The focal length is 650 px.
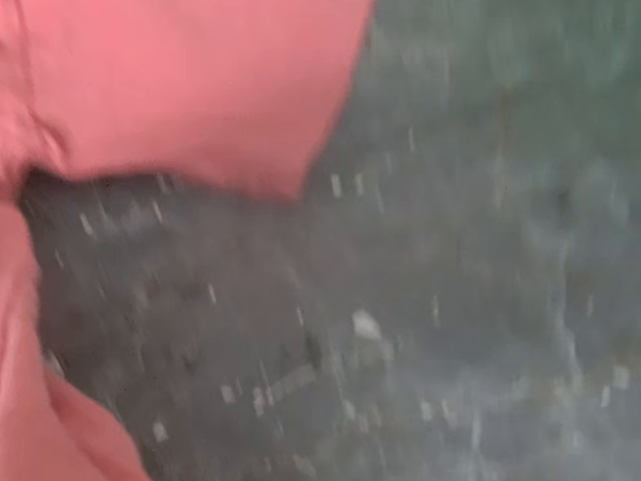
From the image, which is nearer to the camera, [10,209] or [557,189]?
[10,209]

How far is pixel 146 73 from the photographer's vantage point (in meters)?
0.23

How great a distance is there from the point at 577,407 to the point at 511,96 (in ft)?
0.32

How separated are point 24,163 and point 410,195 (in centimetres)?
13.5

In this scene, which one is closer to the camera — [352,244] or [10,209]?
[10,209]

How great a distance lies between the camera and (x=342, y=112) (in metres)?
0.25

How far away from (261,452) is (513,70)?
14.7 cm

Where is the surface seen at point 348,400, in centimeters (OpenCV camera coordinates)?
(0.7, 5.0, 22.7)

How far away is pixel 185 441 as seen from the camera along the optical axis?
21.8cm

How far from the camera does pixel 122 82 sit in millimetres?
230

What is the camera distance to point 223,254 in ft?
0.77

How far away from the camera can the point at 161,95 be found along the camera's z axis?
0.766 feet

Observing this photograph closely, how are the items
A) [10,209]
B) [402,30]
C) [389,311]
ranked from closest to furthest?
[10,209] < [389,311] < [402,30]

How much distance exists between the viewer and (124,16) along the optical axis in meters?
0.23

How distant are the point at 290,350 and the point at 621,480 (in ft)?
0.34

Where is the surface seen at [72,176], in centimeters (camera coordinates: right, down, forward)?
(-8.9, -2.3, 22.7)

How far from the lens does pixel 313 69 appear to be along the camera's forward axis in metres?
0.25

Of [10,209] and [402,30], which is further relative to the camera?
[402,30]

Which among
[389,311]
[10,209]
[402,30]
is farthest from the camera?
[402,30]

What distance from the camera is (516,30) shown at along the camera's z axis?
0.26 meters

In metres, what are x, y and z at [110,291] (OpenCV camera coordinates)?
(-0.075, 0.016, 0.227)

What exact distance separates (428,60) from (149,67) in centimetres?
9.7

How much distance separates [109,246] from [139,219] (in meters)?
0.01
